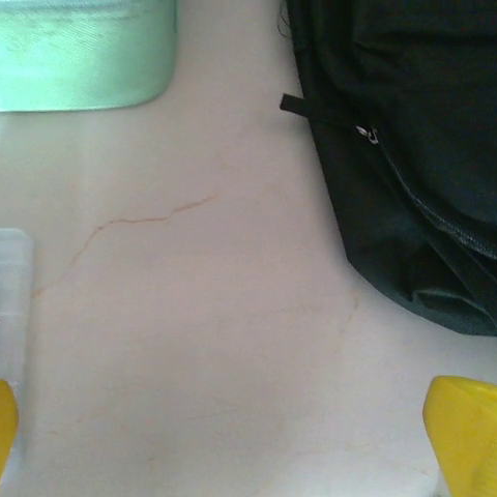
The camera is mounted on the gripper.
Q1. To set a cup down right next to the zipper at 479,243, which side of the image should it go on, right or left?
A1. right

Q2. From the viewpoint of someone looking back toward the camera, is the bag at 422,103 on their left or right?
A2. left

